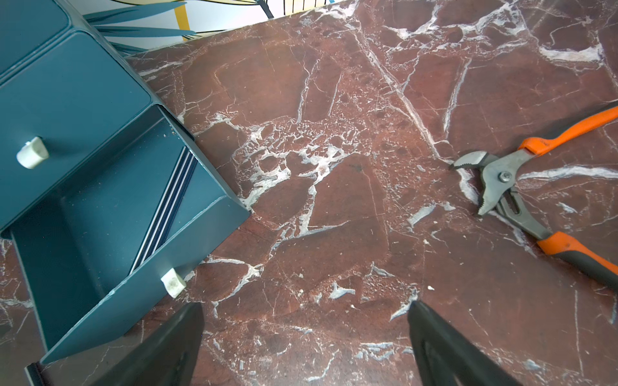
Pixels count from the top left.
* **finger alignment to the drawer at (74, 97) (centimeters):** left 19.3, up 7.2
* **the pliers at (558, 244) lateral side:** right
* **fingertip plane to the pliers at (558, 244) (centimeters):** 8.8
